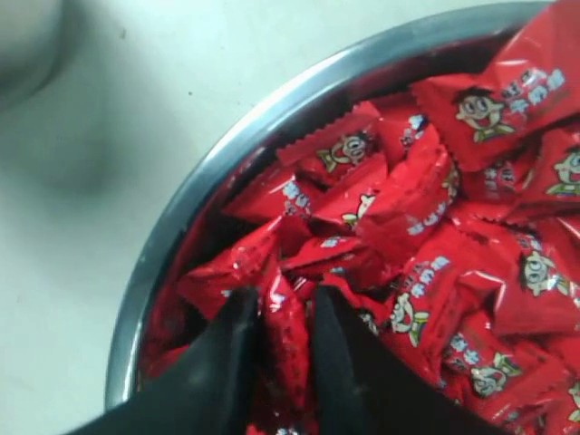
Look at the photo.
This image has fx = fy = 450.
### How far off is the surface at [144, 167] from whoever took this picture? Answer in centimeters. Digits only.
15.6

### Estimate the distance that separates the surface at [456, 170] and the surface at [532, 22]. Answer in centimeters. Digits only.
4.2

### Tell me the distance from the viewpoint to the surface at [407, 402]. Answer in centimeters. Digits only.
6.7

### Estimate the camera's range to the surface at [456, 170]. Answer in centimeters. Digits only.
13.1

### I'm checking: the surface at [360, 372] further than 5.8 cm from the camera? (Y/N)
Y

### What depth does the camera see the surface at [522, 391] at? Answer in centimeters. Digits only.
13.0

